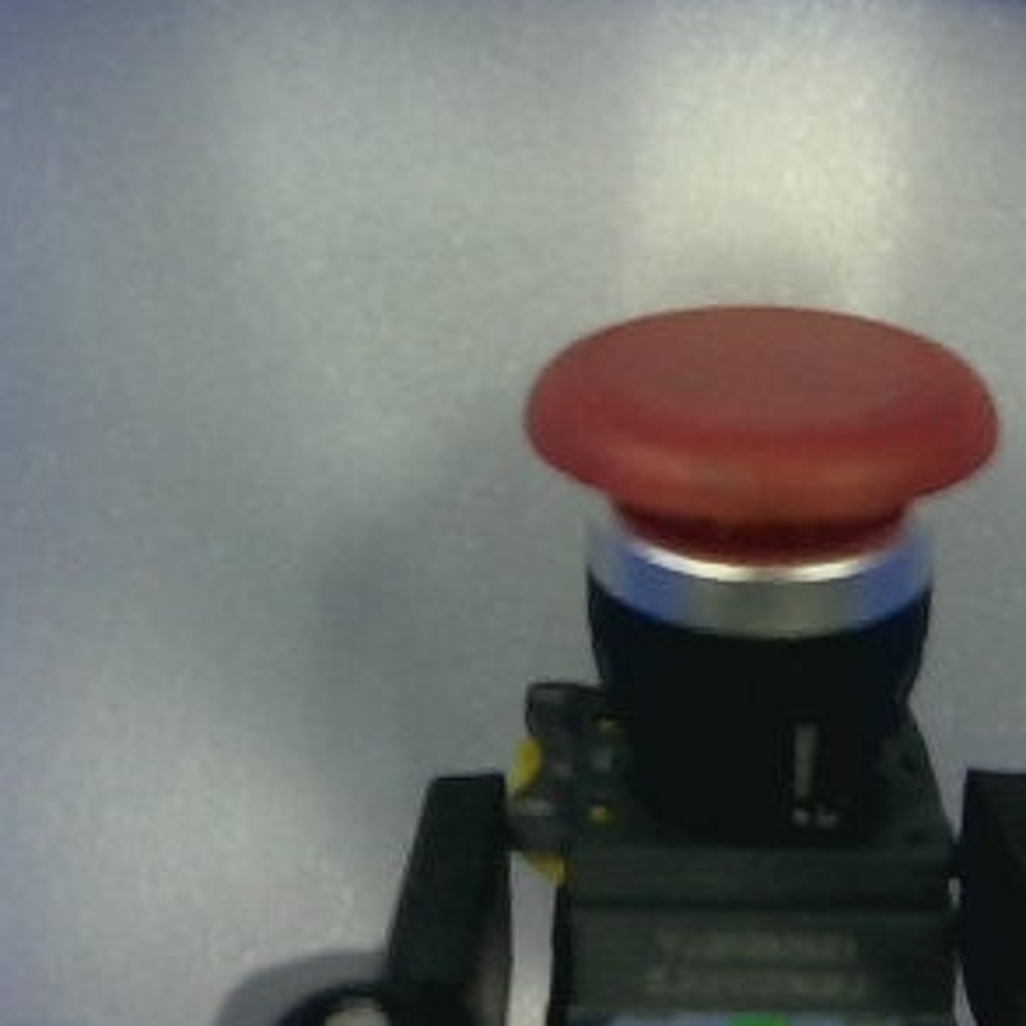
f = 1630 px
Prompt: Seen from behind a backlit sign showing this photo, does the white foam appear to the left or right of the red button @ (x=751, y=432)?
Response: Right

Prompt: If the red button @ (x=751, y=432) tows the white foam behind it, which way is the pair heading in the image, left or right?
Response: Right

